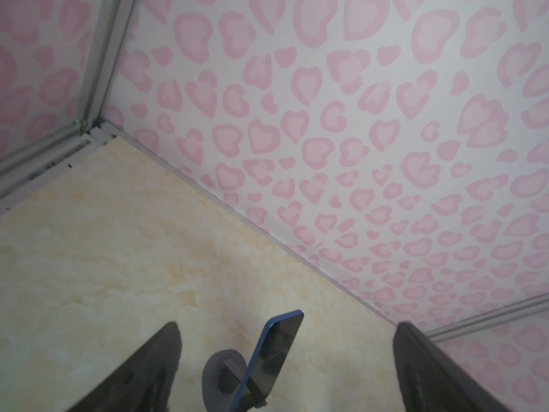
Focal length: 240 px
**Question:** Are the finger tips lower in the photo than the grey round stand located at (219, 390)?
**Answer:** no

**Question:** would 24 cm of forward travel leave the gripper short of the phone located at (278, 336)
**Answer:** no

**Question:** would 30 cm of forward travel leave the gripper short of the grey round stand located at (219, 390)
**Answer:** no

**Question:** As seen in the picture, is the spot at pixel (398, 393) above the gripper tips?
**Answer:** no

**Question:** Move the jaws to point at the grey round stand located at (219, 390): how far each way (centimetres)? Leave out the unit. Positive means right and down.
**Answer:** (-10.0, 31.9)

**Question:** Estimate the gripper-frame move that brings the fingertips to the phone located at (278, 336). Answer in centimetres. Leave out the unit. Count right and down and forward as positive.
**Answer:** (-0.8, 19.6, 13.8)

